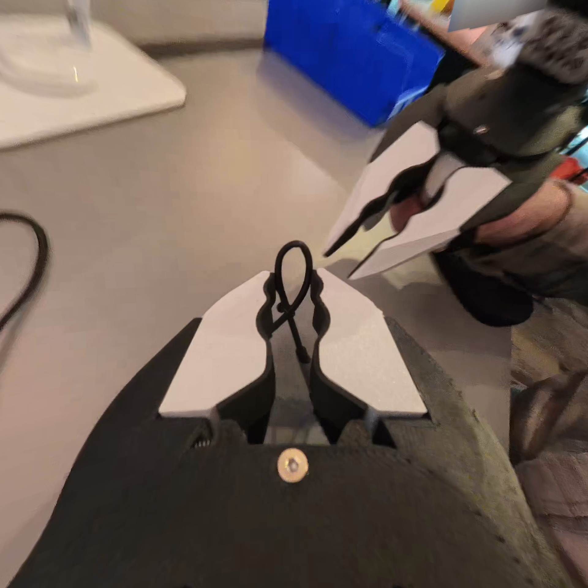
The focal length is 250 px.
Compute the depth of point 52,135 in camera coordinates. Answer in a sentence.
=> I'd estimate 221 mm.
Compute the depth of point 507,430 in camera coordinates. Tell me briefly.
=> Somewhere near 231 mm.
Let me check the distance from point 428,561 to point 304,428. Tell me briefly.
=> 149 mm
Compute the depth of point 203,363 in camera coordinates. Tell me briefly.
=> Somewhere near 75 mm.
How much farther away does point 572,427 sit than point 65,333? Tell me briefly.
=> Approximately 38 mm.
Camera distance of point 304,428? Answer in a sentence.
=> Its depth is about 176 mm.
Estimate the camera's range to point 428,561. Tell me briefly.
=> Roughly 38 mm from the viewpoint.
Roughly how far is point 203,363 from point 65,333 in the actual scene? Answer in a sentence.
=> That's roughly 142 mm.
